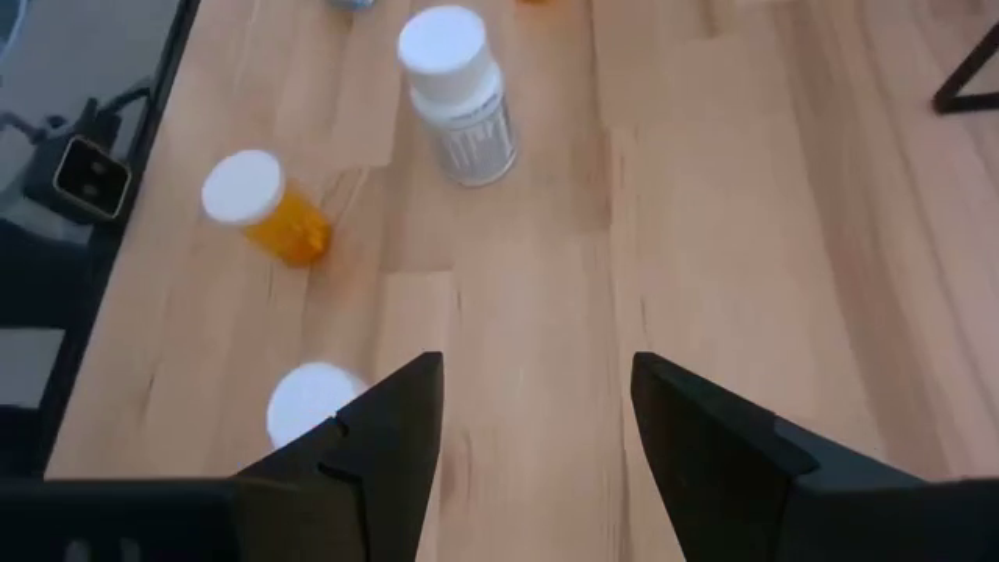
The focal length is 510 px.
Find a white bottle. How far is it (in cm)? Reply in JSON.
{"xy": [445, 56], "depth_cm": 23.8}
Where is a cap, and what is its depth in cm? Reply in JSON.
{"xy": [244, 181], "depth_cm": 26.6}
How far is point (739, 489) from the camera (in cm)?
6.8
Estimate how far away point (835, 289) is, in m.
0.261
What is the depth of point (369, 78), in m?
0.370
